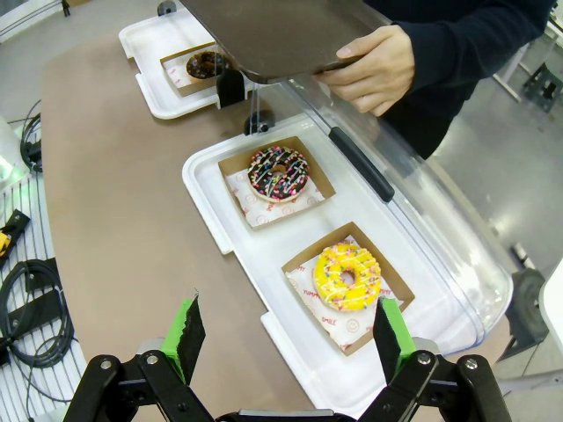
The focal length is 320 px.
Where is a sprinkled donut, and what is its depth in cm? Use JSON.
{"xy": [278, 170], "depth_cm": 48.0}
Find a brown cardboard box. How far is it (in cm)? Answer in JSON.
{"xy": [239, 162], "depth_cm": 49.9}
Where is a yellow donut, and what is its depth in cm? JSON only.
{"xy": [340, 258], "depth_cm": 41.9}
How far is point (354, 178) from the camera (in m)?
0.524
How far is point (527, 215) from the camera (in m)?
1.658
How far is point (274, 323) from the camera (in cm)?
38.5
